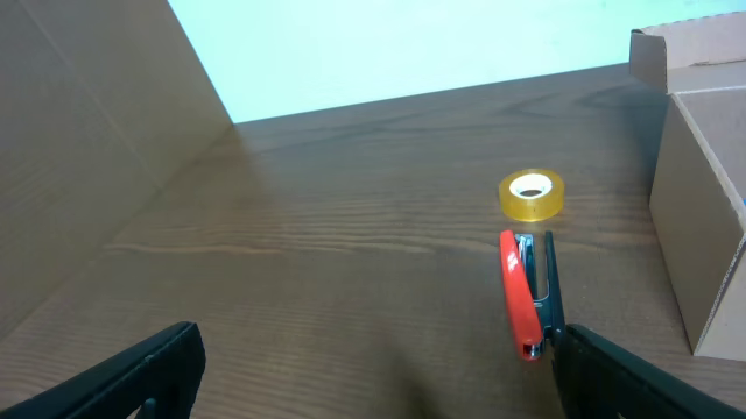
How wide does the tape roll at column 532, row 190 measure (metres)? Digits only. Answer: 0.053
